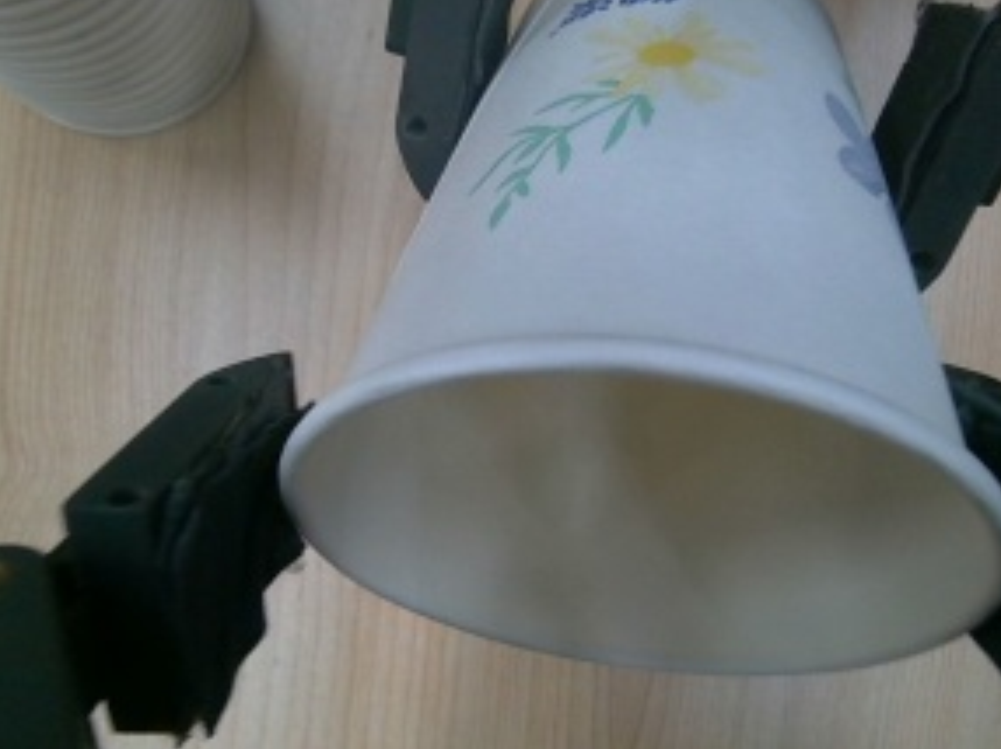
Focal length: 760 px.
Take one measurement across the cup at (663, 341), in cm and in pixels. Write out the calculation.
True span: about 6.3 cm
Endpoints: (282, 488), (903, 250)
Apparent span = sqrt((903 - 282)^2 + (488 - 250)^2) = 665 px
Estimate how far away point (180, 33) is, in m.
0.181
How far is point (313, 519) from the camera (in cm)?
8.1
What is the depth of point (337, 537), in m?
0.085
